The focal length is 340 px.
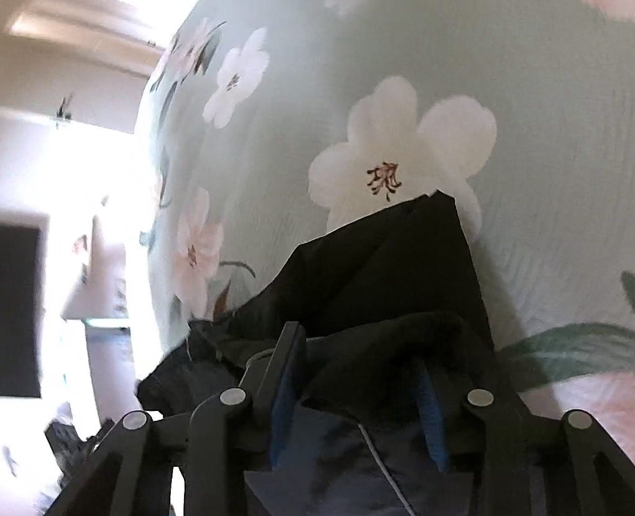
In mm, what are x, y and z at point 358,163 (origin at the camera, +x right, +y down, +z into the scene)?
(43, -100, 356)

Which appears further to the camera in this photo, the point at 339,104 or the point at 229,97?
the point at 229,97

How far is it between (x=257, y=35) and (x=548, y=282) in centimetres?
65.5

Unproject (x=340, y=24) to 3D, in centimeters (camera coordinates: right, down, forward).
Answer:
(2.3, -33.1, 40.8)

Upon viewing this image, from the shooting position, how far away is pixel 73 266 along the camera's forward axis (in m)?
1.718

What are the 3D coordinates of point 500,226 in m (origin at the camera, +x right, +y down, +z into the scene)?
(0.145, -0.025, 0.245)

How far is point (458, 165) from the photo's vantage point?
0.275 meters

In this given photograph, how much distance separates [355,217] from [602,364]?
0.877ft

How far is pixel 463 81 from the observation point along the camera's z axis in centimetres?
27.5

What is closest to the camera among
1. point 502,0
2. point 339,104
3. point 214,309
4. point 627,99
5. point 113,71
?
point 627,99

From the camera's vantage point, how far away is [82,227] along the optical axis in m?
1.848

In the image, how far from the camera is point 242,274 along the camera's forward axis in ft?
1.587

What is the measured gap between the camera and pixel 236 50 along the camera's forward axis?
628 mm

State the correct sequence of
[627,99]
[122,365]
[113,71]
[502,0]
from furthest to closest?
[113,71], [122,365], [502,0], [627,99]

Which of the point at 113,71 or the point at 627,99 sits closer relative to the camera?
the point at 627,99

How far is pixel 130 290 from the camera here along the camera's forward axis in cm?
91.8

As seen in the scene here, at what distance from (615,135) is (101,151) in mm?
2755

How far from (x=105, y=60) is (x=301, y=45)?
2926 millimetres

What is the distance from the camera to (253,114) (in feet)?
1.712

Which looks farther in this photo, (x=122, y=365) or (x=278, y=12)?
(x=122, y=365)

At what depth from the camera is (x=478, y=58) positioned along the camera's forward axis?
0.866 ft

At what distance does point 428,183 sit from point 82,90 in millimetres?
2757
